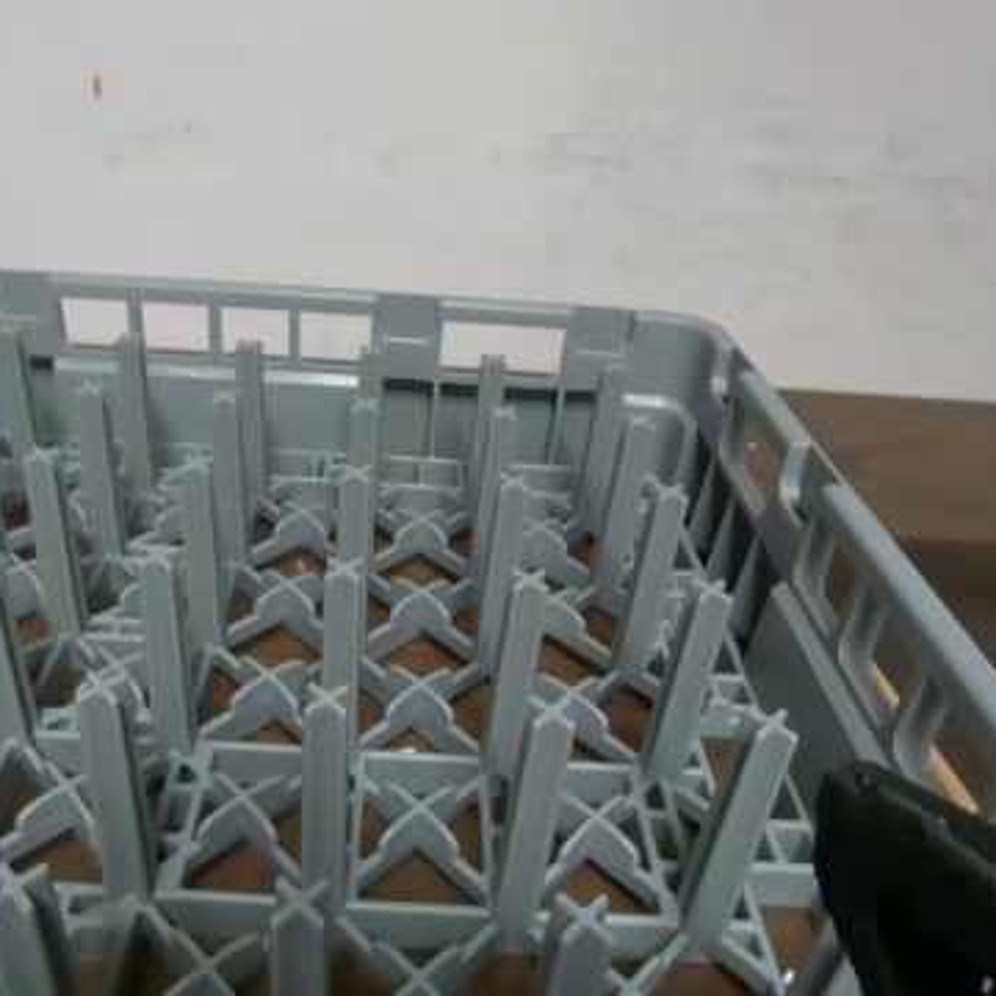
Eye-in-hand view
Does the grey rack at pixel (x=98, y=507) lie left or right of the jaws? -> Left.
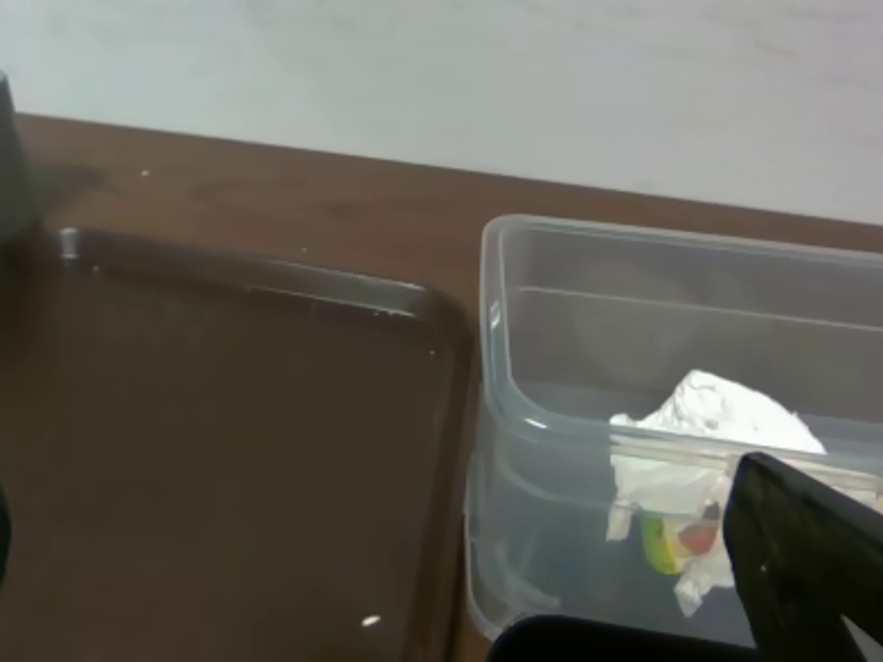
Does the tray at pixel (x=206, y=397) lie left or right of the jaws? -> Left.
